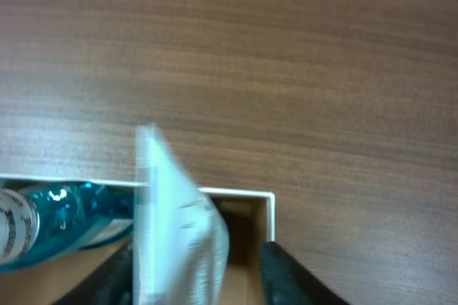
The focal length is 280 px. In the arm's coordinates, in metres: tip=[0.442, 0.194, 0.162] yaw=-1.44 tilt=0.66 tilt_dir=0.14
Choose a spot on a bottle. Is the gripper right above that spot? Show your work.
Bottle: pixel (8, 229)
Going straight down, the gripper lands at: (208, 230)
Gap right in the picture ≈ -0.079 m
Gap up in the picture ≈ 0.006 m
Picture right, in the arm's axes = (cos(yaw), sin(yaw)) = (cos(-1.44), sin(-1.44)) = (0.130, -0.991)
Picture up, in the arm's axes = (-sin(yaw), cos(yaw)) = (0.991, 0.130)
Move = gap right * picture right + gap up * picture up = -0.079 * (0.130, -0.991) + 0.006 * (0.991, 0.130) = (-0.004, 0.079) m
Target = tip + move = (0.442, 0.194) + (-0.004, 0.079) = (0.438, 0.273) m
Length of the move = sqrt((-0.004)^2 + 0.079^2) = 0.079 m
Lined up (within 0.02 m)? 0.079 >= 0.02, so no
